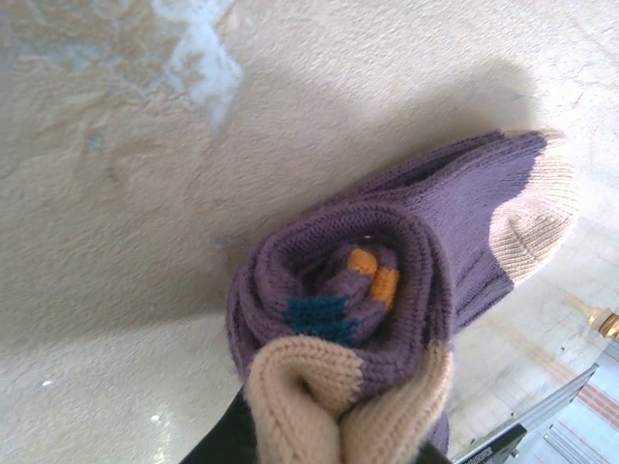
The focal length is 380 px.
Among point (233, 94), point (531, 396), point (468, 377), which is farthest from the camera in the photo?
point (531, 396)

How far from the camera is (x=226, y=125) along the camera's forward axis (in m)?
0.074

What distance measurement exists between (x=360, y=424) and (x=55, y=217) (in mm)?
63

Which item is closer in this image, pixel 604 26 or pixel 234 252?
pixel 234 252

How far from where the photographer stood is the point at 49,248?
6.8cm

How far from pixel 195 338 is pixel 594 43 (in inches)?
6.26

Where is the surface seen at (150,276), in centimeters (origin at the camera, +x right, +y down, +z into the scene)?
(-3.4, 1.0, 8.2)

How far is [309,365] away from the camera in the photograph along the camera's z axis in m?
0.063

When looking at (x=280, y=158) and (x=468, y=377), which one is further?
(x=468, y=377)

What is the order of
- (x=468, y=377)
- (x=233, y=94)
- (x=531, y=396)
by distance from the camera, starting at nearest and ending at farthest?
1. (x=233, y=94)
2. (x=468, y=377)
3. (x=531, y=396)

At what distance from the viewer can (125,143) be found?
0.066 metres

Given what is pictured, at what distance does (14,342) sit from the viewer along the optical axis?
0.073 meters

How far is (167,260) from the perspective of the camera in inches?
3.22

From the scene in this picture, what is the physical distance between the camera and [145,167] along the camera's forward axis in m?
0.070

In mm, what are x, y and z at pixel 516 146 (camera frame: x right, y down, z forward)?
(54, -21, 96)

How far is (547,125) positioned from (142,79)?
13.9 centimetres

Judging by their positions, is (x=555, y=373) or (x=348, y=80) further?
(x=555, y=373)

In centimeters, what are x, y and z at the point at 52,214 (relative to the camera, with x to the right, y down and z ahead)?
(-4.4, -0.3, 6.5)

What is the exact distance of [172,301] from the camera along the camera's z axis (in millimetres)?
88

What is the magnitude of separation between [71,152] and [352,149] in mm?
60

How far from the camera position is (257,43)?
6.9 cm

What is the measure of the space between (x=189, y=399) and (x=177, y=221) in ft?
0.195

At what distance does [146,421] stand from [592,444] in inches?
28.46
